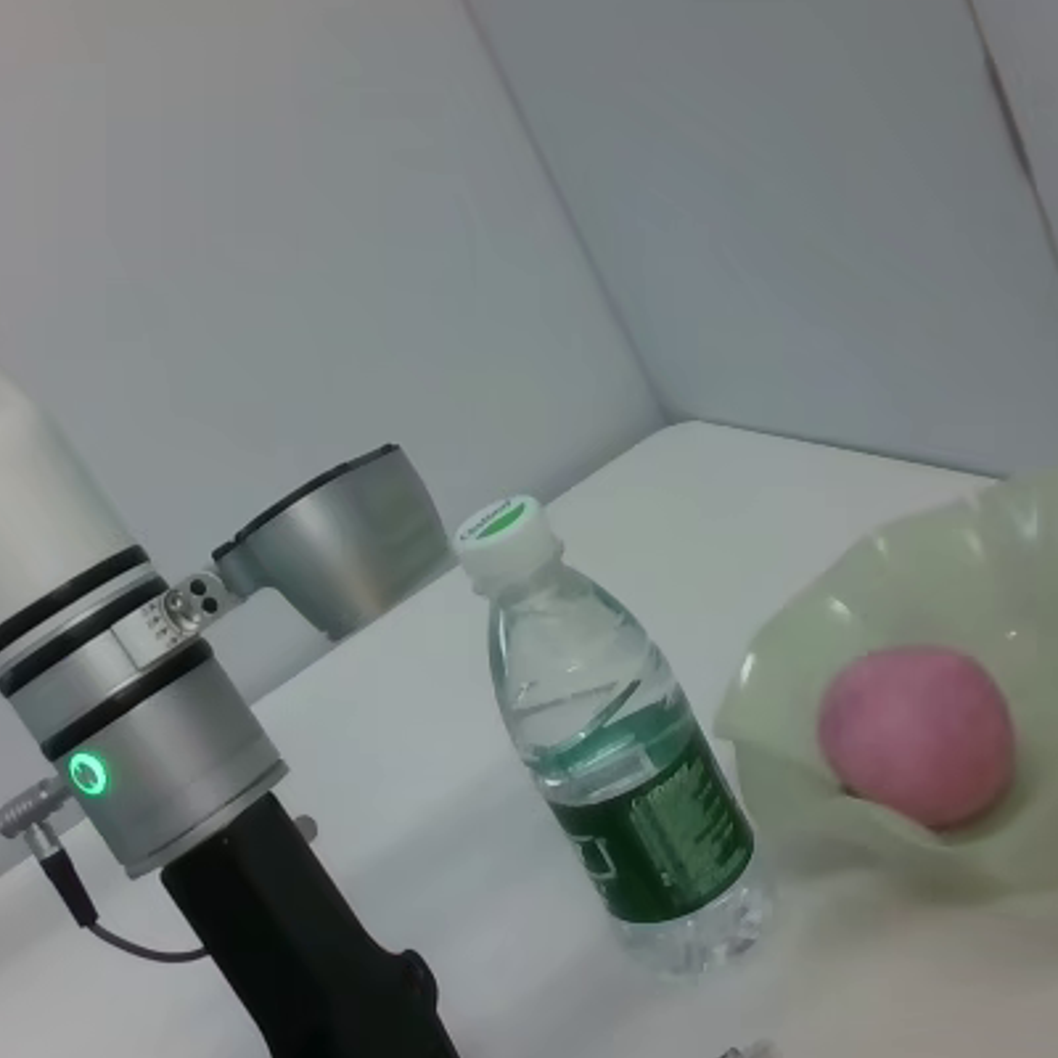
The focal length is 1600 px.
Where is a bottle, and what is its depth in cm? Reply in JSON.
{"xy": [599, 720], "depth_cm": 52.5}
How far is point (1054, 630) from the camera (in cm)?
61.9
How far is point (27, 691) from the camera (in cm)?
45.1
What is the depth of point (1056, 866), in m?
0.512
